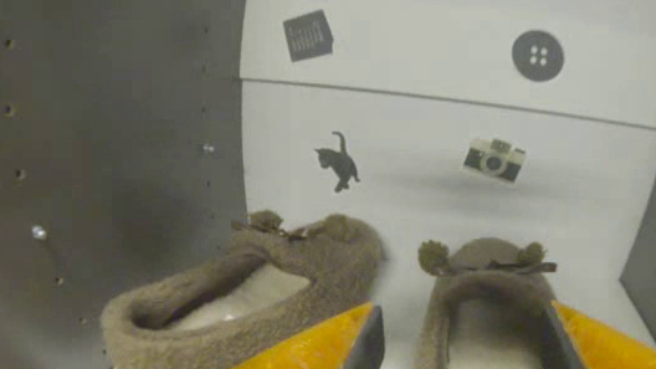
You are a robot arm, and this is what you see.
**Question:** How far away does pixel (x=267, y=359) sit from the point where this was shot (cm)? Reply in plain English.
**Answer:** Looks like 11.6 cm.

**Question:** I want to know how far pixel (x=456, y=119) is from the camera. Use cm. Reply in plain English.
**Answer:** 28.0 cm or so.

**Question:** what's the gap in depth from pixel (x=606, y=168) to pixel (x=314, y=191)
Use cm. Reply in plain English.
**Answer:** Estimated 9.0 cm.

